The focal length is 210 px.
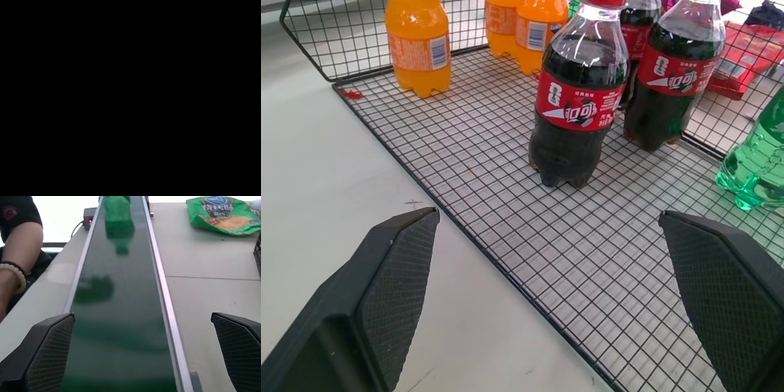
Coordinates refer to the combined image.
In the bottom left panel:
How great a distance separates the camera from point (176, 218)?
0.505 meters

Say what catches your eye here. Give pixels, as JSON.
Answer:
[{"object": "conveyor", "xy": [118, 345]}]

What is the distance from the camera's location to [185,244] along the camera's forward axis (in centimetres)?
40.7

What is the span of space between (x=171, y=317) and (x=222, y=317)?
76 millimetres

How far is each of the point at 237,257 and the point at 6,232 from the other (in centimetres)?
54.4

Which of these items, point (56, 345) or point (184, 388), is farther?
point (184, 388)

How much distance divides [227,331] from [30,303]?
1.002 ft

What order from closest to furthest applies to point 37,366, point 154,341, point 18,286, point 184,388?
point 37,366, point 184,388, point 154,341, point 18,286

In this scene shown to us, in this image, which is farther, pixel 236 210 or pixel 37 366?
pixel 236 210

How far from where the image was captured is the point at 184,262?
360 mm

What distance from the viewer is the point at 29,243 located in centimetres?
51.1

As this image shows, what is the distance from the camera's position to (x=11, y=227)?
52.5 centimetres

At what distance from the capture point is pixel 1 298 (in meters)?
0.375

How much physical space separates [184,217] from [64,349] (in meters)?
0.495

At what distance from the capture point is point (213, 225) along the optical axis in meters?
0.448

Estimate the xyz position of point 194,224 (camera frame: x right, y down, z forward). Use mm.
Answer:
(138, -149, 447)

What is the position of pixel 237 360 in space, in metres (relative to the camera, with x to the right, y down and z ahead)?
(0.043, 0.026, 0.081)

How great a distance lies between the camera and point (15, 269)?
420mm
